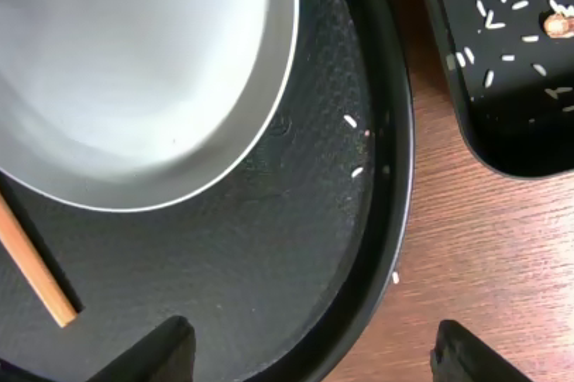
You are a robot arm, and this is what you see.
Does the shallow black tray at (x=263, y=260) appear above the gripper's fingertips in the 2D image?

Yes.

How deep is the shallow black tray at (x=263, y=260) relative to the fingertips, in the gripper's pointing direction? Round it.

0.12 m along the approach axis.

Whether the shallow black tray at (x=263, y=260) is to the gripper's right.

no

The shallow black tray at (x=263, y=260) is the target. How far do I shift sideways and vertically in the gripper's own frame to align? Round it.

The gripper should go 0.03 m left and 0.07 m down.

